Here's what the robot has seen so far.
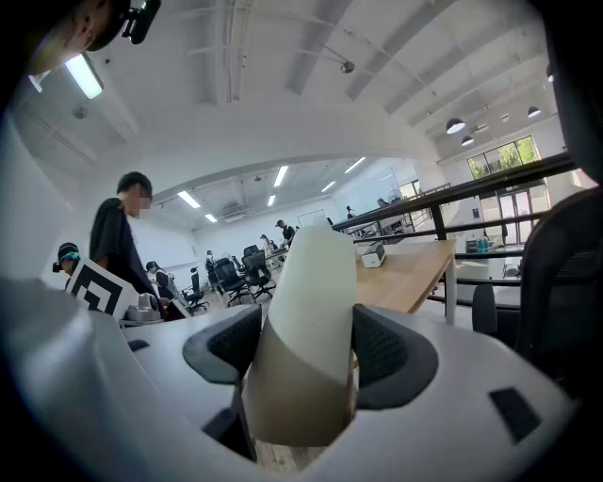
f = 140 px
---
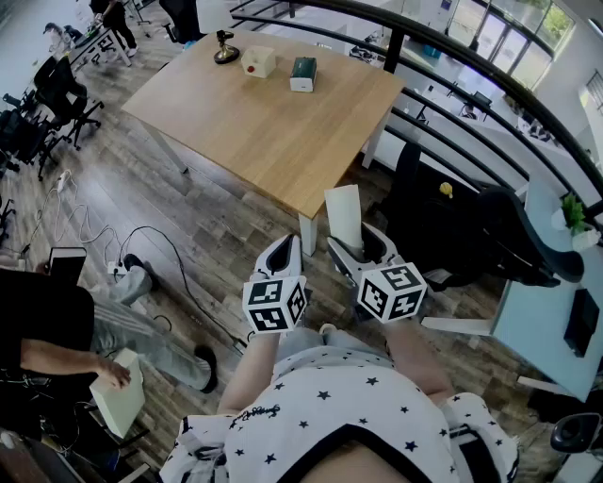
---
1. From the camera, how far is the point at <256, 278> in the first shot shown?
278 centimeters
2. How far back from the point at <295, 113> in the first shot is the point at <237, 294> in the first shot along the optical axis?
134 centimeters
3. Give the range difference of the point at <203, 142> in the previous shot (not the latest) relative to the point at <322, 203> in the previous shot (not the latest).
-479 centimeters
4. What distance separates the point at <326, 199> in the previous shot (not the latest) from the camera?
635 centimeters
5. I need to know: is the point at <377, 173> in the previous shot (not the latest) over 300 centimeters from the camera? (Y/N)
Y
